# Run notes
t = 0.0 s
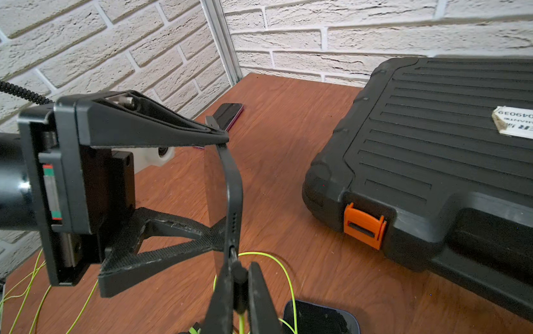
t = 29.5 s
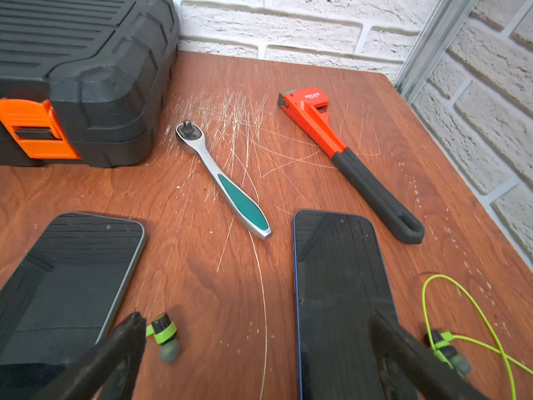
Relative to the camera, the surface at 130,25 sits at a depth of 8.4 inches.
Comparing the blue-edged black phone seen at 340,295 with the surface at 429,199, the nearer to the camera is the blue-edged black phone seen at 340,295.
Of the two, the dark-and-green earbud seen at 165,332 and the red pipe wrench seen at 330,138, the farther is the red pipe wrench.
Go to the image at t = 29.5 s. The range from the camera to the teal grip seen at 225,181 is 8.0 inches.
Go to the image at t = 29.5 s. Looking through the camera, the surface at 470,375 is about 6.1 inches away.
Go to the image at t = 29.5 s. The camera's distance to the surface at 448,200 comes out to 9.9 inches.
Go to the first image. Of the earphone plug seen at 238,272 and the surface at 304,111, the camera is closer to the earphone plug seen at 238,272.
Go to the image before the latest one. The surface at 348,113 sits 11.9 inches from the camera.
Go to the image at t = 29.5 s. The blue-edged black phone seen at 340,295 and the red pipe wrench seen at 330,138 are 6.3 inches apart.
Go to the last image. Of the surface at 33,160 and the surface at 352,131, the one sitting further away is the surface at 352,131.
